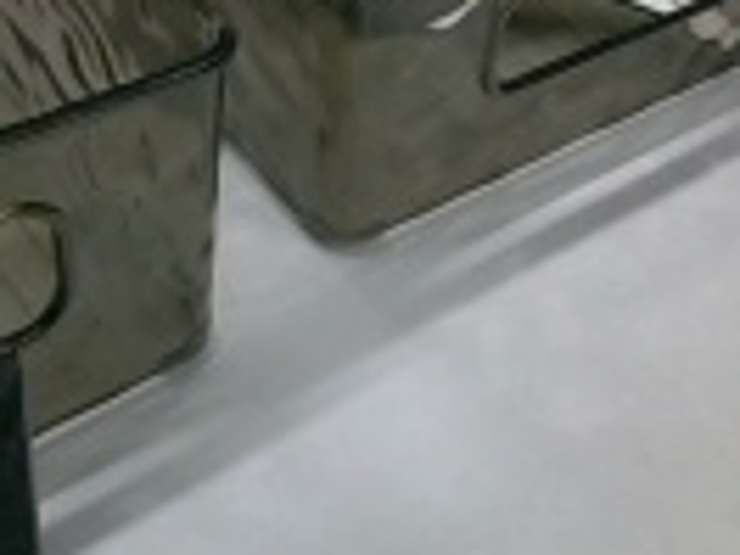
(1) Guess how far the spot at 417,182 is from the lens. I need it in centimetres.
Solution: 26.5 cm
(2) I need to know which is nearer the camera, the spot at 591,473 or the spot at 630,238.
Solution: the spot at 591,473
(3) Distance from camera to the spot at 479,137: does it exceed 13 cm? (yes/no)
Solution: yes
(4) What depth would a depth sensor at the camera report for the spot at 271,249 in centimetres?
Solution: 26.6 cm
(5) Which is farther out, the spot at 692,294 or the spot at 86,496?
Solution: the spot at 692,294
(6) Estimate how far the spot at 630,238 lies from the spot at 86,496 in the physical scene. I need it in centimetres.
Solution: 13.5 cm
